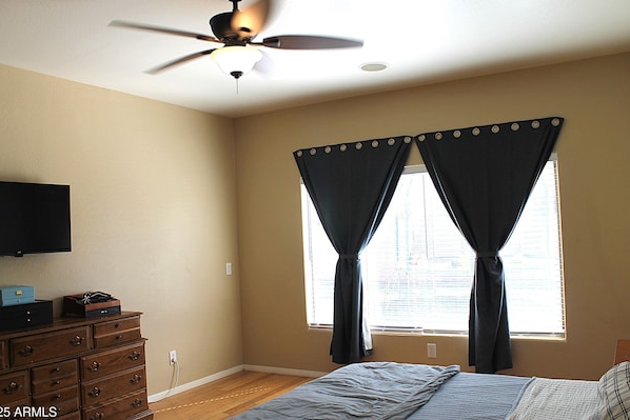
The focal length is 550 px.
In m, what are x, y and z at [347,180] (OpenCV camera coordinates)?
(0.30, -0.28, 5.17)

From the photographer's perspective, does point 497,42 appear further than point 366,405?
Yes

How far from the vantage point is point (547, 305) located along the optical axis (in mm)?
4407

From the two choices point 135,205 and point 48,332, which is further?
point 135,205

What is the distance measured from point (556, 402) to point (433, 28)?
2.26m

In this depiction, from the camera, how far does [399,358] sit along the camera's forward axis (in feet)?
16.2

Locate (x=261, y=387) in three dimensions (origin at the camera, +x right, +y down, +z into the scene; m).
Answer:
(-0.49, 1.63, 5.09)

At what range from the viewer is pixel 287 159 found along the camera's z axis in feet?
18.2

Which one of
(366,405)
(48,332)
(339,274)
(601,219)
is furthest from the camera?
(339,274)

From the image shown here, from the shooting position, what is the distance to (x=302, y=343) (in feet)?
17.9

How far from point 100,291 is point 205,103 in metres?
1.94

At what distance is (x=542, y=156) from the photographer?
435 cm

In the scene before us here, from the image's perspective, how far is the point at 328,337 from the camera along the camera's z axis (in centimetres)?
530

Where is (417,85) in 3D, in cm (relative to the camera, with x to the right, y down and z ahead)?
(90, -109, 487)

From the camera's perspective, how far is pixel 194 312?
17.3ft

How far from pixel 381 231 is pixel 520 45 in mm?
1990

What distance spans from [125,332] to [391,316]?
2.29 metres

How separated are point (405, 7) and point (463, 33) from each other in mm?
627

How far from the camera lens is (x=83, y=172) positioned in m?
4.35

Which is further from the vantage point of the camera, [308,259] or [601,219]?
[308,259]

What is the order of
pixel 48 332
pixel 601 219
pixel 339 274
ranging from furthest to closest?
pixel 339 274, pixel 601 219, pixel 48 332

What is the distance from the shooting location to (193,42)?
3567 mm

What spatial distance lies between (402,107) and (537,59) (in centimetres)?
120
